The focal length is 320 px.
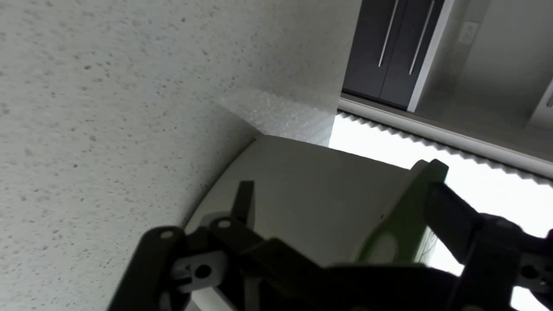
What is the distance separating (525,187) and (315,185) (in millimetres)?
1308

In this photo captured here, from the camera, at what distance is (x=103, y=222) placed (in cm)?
25.1

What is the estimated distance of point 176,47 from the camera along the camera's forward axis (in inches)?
9.76

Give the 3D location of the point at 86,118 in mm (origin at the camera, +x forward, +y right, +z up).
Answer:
(209, -127, 25)

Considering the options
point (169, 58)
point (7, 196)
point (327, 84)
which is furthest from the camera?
point (327, 84)

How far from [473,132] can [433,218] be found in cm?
145.7

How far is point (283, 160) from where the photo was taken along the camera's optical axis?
0.351m

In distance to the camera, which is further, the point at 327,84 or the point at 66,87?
the point at 327,84

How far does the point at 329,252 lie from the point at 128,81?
8.14 inches

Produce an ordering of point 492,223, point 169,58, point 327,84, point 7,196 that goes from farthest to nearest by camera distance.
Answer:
point 327,84, point 169,58, point 7,196, point 492,223

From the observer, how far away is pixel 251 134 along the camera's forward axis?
0.388 m

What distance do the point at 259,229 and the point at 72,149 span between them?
0.168 metres

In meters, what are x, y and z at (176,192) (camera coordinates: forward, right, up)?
(0.311, -0.100, -0.036)

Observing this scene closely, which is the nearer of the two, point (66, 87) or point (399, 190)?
point (66, 87)

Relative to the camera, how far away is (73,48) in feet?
0.614

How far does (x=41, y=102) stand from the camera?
7.22 inches

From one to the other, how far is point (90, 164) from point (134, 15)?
107mm

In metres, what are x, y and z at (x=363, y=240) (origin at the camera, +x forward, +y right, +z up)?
(0.253, 0.068, -0.067)

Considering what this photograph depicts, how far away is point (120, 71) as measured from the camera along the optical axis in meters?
0.217

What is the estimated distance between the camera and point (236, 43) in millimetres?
305

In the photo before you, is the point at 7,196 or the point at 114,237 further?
the point at 114,237

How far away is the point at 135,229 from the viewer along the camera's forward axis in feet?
0.929

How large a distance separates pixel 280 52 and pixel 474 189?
1.122 meters
